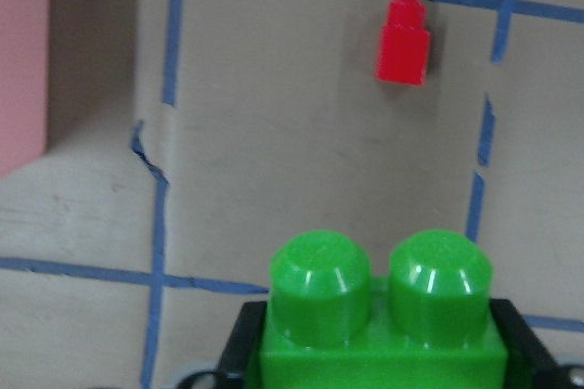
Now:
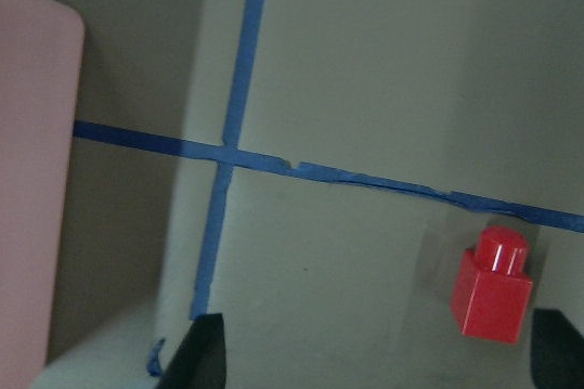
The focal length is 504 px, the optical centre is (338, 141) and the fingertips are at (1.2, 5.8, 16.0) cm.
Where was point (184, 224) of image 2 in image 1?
[150, 19]
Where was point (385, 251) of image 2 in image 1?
[315, 32]
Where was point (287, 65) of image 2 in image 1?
out of view
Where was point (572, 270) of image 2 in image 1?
[468, 38]
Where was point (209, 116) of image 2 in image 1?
out of view
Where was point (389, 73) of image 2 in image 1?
out of view
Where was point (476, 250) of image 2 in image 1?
[386, 18]
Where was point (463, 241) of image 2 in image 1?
[378, 19]
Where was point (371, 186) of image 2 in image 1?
out of view
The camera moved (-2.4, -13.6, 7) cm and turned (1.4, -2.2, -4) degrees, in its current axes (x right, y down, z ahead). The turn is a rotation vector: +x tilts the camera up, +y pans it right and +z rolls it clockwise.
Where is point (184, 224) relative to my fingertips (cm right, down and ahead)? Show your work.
Match in image 1: (150, 19)
Lens distortion: small
Corrected for the turn = (150, 19) rotated by (-1.4, 2.2, 4) degrees = (181, 22)
Disparity in y = 22 - 224 = -202 px
Pixels from centre = 22 - 141 = -119 px
Depth = (focal length * move down - pixels from centre * move ahead) / disparity = (504 * (-13.6) - (-119) * 7) / (-202) = (-6854.4 - (-833)) / (-202) = -6021.4 / (-202) = 29.8 cm
Right of the camera = (x - centre x) * depth / focal length = (184 - 338) * 29.8 / 504 = -9.1 cm
Down from the camera = (y - centre y) * depth / focal length = (224 - 141) * 29.8 / 504 = 4.9 cm
Offset = (right, down, depth) - fingertips = (-9.1, 4.9, 29.8) - (1.2, 5.8, 16.0) = (-10.3, -0.9, 13.8) cm
Is that point where the fingertips would close? no
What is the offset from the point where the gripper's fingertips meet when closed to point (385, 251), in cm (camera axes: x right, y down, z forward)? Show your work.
Match in image 1: (315, 32)
Lens distortion: small
Corrected for the turn = (315, 32) rotated by (-1.4, 2.2, 4) degrees = (342, 44)
Disparity in y = 44 - 251 = -207 px
Pixels from centre = 44 - 141 = -97 px
Depth = (focal length * move down - pixels from centre * move ahead) / disparity = (504 * (-13.6) - (-97) * 7) / (-207) = (-6854.4 - (-679)) / (-207) = -6175.4 / (-207) = 29.8 cm
Right of the camera = (x - centre x) * depth / focal length = (385 - 338) * 29.8 / 504 = 2.8 cm
Down from the camera = (y - centre y) * depth / focal length = (251 - 141) * 29.8 / 504 = 6.5 cm
Offset = (right, down, depth) - fingertips = (2.8, 6.5, 29.8) - (1.2, 5.8, 16.0) = (1.6, 0.7, 13.8) cm
Is that point where the fingertips would close? no
